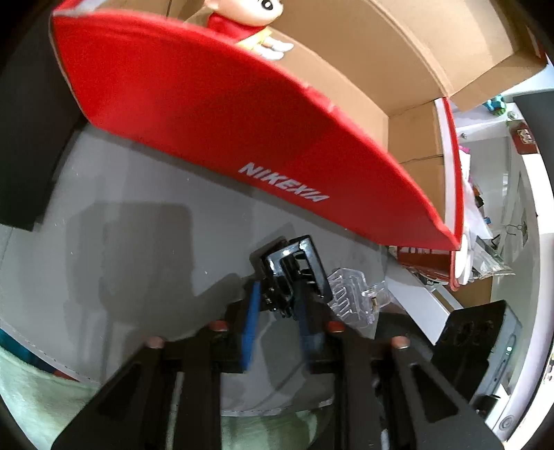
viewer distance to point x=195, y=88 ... 6 centimetres.
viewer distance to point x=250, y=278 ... 15 centimetres.
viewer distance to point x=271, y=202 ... 16 centimetres.
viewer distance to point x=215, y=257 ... 14 centimetres.
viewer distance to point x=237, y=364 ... 7 centimetres.
